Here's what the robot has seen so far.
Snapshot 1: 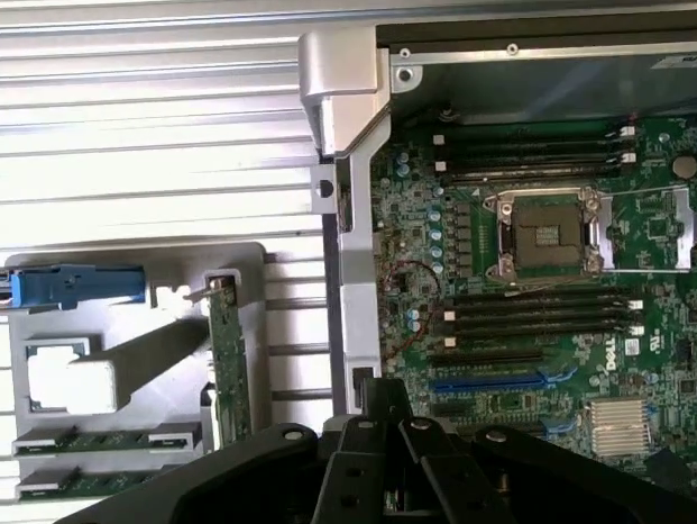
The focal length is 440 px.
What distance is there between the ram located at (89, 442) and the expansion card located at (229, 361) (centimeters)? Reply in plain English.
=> Around 15.2 cm.
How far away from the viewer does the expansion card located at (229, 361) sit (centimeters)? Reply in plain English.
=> Close to 32.1 cm.
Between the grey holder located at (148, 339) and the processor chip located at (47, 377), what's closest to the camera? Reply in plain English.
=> The grey holder is nearer the lens.
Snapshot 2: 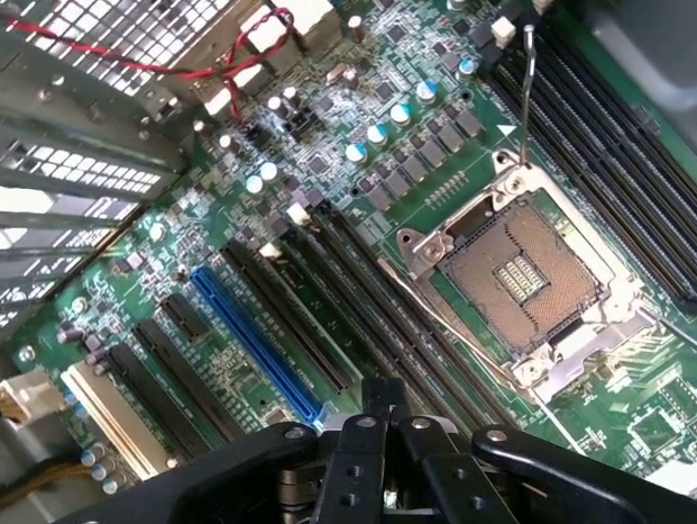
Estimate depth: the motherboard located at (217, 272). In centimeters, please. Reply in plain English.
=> The camera is 22.1 cm from the motherboard located at (217, 272).
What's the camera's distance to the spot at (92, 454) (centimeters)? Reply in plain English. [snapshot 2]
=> Close to 22.5 cm.
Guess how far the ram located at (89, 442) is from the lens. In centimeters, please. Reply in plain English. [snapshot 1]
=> Close to 35.9 cm.
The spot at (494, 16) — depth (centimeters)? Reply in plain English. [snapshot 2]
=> Close to 19.9 cm.
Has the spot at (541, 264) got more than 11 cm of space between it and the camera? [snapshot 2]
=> Yep.
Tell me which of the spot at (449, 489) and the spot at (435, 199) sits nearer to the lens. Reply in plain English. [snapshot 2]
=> the spot at (449, 489)
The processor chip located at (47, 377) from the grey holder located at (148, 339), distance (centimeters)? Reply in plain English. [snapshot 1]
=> 13.5 cm or so.
